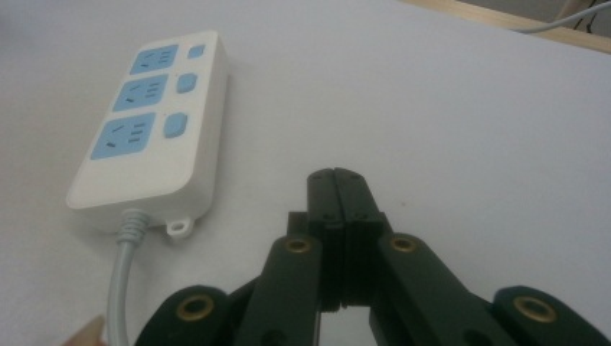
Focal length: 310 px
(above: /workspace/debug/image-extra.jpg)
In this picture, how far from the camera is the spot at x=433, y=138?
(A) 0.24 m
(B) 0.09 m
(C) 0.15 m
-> A
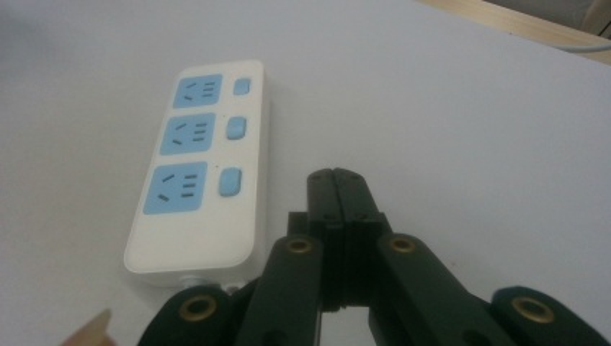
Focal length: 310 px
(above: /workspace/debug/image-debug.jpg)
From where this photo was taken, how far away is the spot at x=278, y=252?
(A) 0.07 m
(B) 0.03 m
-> A
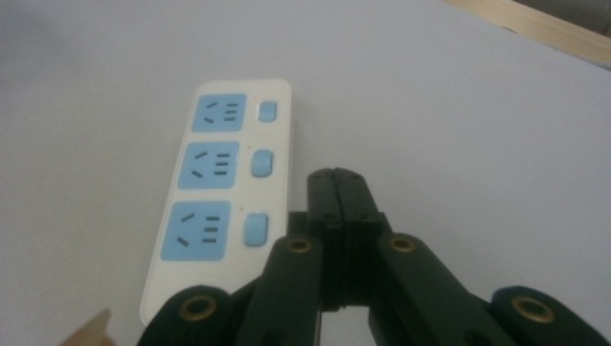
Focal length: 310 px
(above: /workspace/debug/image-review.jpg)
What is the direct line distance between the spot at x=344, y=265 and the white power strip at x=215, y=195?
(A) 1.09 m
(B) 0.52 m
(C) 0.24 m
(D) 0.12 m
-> D
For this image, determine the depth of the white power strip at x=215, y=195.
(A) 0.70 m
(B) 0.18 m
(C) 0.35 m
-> B
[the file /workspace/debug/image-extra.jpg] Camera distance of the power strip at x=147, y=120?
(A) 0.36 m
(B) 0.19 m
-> B
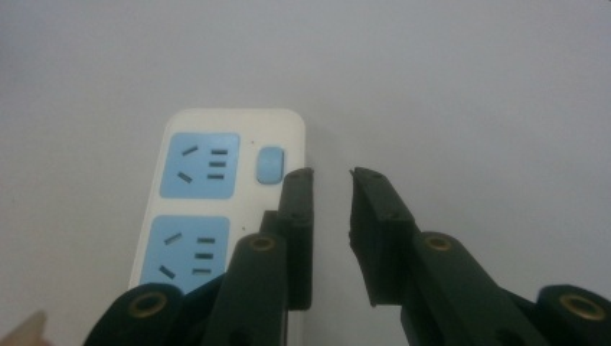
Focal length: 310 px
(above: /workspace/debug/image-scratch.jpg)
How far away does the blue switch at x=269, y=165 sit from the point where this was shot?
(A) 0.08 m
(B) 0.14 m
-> B
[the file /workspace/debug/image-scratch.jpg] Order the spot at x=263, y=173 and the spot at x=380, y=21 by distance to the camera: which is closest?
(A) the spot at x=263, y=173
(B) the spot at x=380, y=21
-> A
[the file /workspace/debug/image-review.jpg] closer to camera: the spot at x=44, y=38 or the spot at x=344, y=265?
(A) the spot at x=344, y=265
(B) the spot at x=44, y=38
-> A
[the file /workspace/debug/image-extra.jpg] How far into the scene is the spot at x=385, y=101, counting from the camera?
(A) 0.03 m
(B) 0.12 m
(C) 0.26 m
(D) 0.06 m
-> C
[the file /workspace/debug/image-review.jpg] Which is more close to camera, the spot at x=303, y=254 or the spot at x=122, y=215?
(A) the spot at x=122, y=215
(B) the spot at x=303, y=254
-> B
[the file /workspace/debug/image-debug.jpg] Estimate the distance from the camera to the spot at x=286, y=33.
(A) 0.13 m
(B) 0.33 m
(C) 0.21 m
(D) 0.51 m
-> B
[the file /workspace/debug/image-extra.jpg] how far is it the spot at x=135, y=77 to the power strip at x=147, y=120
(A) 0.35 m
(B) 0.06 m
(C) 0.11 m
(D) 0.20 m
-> B
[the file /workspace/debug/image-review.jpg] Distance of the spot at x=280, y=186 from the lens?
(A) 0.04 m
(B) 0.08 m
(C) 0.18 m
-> C
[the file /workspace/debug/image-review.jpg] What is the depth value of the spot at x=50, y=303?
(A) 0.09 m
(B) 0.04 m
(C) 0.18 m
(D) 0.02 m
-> C
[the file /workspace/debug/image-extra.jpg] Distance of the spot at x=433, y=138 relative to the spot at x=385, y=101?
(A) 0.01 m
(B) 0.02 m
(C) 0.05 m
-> C
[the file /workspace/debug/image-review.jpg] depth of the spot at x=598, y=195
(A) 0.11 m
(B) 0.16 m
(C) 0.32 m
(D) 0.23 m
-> D
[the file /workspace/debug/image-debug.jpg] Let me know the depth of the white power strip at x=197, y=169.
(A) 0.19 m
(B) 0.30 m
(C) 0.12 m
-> A
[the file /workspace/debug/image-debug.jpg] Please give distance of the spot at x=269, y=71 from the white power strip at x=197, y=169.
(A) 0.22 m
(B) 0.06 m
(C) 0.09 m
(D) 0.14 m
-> D
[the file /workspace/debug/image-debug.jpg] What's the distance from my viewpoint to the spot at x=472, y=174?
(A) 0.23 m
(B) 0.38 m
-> A
